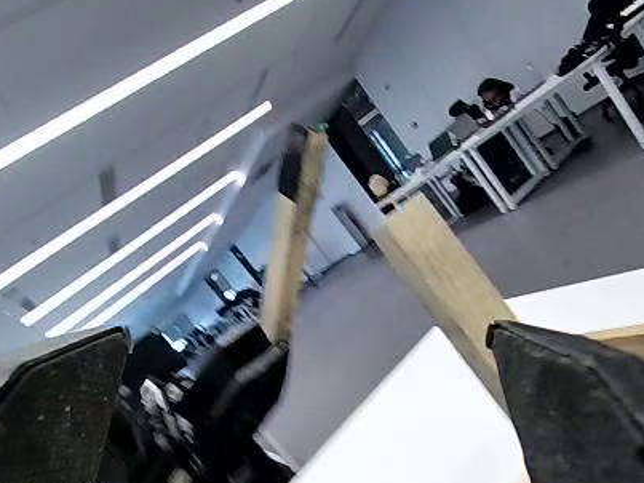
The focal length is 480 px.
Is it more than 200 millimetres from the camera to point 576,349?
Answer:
No.
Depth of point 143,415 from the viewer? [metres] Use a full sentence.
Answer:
Seen from the camera, point 143,415 lies at a depth of 0.242 metres.
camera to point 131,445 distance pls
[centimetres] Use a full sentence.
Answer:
The estimated depth of point 131,445 from the camera is 23.3 centimetres.
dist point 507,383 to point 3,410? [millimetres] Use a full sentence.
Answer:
A straight line from point 507,383 to point 3,410 would be 82 millimetres long.
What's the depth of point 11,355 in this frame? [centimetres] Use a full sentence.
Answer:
Point 11,355 lies at roughly 7.1 centimetres from the camera.
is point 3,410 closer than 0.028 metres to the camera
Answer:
No.
